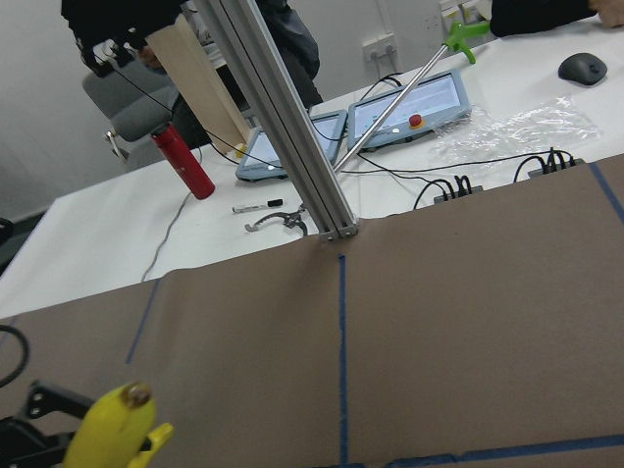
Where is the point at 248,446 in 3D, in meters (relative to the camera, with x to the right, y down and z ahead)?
(-0.083, 0.279, 0.595)

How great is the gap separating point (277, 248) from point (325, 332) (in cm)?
22.5

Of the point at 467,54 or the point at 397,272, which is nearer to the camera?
the point at 397,272

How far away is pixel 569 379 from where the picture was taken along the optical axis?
19.49 inches

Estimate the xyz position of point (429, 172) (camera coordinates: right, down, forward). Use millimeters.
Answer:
(250, -132, 968)

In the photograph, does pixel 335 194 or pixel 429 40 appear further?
pixel 429 40

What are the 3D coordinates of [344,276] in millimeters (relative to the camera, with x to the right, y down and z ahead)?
(53, 68, 730)

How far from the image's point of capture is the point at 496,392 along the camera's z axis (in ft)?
1.691

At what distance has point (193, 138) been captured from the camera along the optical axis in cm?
157.4

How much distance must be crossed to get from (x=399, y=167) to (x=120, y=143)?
7.099ft

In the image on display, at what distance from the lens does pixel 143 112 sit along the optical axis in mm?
2467

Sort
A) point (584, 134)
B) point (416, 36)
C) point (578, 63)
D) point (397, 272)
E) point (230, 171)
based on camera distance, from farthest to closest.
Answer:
point (416, 36), point (230, 171), point (578, 63), point (584, 134), point (397, 272)

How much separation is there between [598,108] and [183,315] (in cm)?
89.7

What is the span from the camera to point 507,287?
0.601 meters

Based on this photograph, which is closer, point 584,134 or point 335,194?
point 335,194

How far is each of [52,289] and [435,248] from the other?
1074 mm

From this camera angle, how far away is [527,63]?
43.35 inches

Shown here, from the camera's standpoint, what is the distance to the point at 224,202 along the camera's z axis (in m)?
1.218

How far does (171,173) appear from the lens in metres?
1.479

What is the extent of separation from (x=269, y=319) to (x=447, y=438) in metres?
0.330

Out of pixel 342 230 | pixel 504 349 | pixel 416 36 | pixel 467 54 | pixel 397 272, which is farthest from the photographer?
pixel 416 36

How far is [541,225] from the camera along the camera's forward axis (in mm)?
646

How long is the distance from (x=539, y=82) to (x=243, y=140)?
2.671 feet
